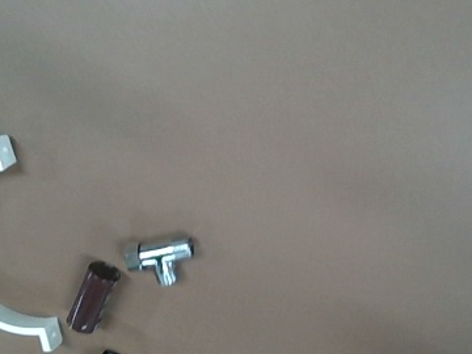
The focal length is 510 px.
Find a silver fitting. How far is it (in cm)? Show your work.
Location: (161, 256)
Edges: (158, 243), (162, 285)
Apparent size = √((162 - 158)² + (285 - 243)²) = 42 px
Physical size ≈ 3.7 cm
Depth = focal length × physical size / apparent size = 510 × 3.7 / 42 = 44.9 cm
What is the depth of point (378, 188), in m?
0.412
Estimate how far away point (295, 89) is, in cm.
39.9
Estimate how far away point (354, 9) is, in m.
0.378
